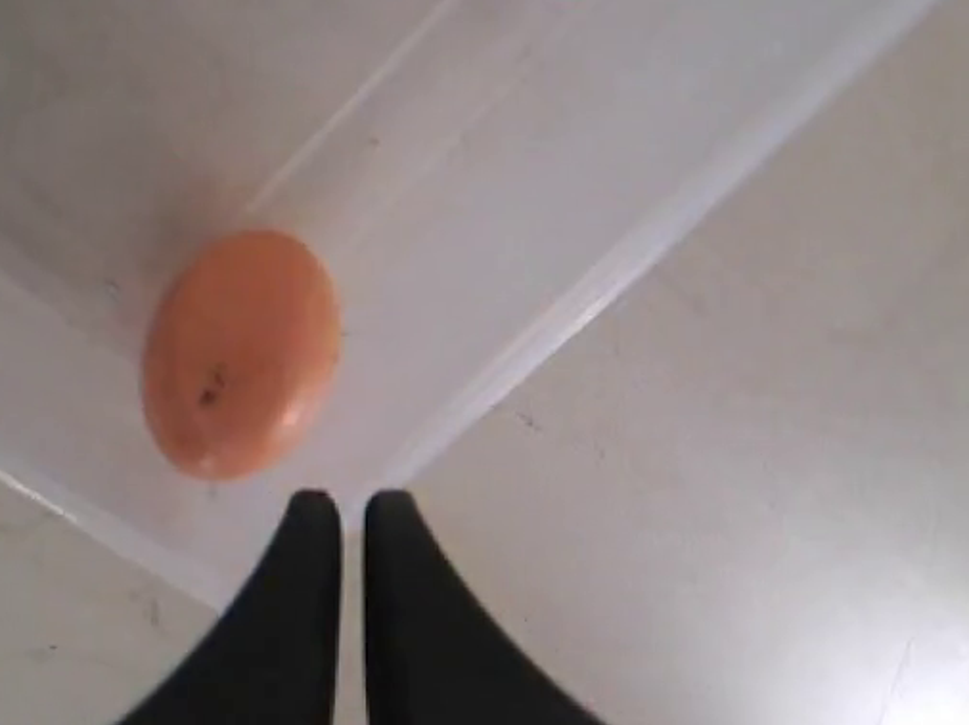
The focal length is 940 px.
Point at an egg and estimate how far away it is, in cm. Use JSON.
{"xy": [240, 354], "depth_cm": 19.7}
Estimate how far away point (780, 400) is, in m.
0.29
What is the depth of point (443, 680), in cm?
7.7
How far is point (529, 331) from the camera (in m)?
0.26
